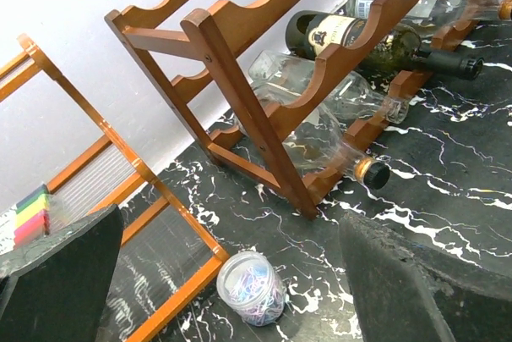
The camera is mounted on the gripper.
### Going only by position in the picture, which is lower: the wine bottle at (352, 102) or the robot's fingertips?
the robot's fingertips

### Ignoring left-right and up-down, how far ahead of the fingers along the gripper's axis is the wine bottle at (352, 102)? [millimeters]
286

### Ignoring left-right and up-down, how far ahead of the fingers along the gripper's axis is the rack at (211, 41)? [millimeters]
179

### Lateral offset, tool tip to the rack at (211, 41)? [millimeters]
left 15

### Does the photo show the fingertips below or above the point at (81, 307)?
above

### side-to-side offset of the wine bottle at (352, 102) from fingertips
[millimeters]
right 154

